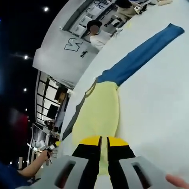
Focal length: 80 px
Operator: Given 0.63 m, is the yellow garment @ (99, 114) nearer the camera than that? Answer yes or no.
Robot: Yes.
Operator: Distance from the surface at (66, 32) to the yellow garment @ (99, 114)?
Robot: It's about 2.86 m.
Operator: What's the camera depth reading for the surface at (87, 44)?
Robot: The camera is 2.33 m from the surface at (87, 44).
